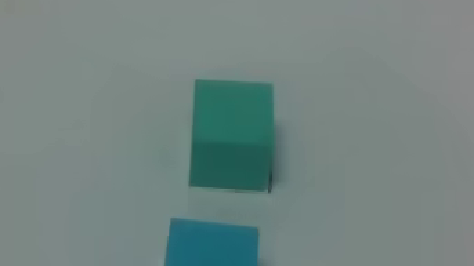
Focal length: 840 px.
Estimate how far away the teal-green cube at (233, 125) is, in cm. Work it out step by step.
Real size: about 5.5 cm
Endpoints: (229, 189), (236, 82)
Size in pixels = sqrt((236 - 229)^2 + (189 - 82)^2) = 107 px
Depth = focal length * real size / size in pixels = 840 * 5.5 / 107 = 43.2 cm
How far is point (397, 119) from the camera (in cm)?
46.8
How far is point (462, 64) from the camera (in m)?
0.497
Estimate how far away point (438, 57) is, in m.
0.500
